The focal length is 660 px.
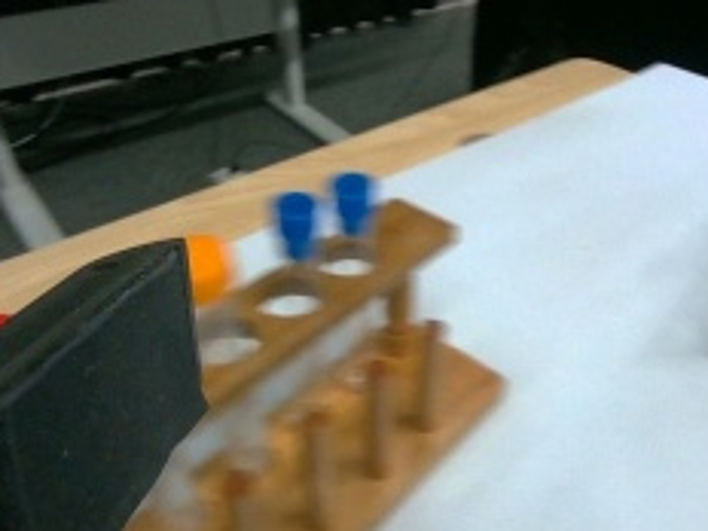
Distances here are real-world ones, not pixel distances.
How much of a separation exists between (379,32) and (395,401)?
95.70 inches

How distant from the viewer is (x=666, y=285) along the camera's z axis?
36.8 cm

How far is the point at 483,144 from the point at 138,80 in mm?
1854

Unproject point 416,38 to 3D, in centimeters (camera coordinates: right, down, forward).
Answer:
(23.9, -85.6, 245.9)

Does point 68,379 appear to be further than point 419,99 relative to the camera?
No

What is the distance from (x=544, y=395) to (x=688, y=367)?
0.078 m

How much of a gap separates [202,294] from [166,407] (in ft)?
0.360

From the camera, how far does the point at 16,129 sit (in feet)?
6.098

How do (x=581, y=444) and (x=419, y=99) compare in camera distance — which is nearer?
(x=581, y=444)

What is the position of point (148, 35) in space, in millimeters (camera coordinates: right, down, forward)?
(-487, -556, 1664)

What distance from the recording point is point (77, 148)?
6.011 ft

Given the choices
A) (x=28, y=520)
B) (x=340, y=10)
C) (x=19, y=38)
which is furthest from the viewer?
(x=340, y=10)

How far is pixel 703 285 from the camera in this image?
0.366 metres

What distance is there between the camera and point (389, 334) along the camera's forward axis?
0.310m

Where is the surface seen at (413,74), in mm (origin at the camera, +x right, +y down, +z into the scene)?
(202, -633, 2175)

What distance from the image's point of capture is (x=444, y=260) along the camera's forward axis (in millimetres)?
395

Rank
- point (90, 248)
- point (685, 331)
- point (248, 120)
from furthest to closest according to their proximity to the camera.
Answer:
point (248, 120) → point (90, 248) → point (685, 331)

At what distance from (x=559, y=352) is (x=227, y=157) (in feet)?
5.069

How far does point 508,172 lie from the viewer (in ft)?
1.559

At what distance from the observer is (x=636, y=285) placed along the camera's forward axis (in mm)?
369

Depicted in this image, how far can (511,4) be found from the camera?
57.37 inches

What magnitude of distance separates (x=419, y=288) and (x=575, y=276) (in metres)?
0.093

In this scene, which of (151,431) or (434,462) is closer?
(151,431)
